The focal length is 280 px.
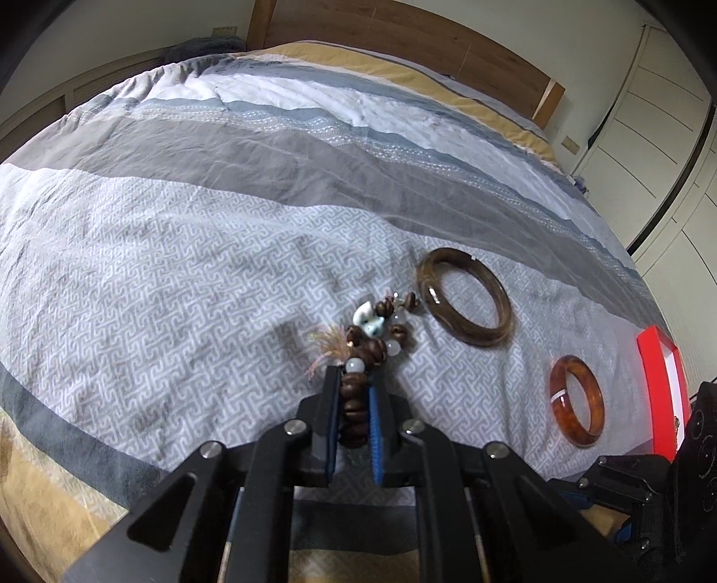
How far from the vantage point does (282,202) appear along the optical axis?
0.182 meters

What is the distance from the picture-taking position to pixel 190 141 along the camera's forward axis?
214 millimetres

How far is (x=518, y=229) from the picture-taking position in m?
0.269

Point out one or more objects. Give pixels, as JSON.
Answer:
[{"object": "red jewelry box", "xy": [661, 385]}, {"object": "amber bangle", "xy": [576, 407]}, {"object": "dark olive bangle", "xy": [464, 295]}, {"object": "wooden headboard", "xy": [403, 40]}]

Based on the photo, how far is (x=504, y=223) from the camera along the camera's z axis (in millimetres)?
265

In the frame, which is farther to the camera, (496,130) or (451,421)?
(496,130)

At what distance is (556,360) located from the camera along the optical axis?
16.5 centimetres

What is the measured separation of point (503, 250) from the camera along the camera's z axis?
22.3 centimetres

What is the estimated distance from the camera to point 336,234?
172 mm

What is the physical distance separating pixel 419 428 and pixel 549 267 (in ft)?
0.836

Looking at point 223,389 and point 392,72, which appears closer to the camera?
point 223,389

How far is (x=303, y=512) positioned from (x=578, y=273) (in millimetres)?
392

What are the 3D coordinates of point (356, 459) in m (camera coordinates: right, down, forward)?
(0.001, 0.064, 0.099)

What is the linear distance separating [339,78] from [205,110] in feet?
1.821

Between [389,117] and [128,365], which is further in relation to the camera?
[389,117]

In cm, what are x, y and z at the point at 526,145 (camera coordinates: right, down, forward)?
(79.2, -71.9, 93.4)

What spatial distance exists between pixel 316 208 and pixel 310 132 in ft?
0.554

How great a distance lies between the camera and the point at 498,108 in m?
0.967
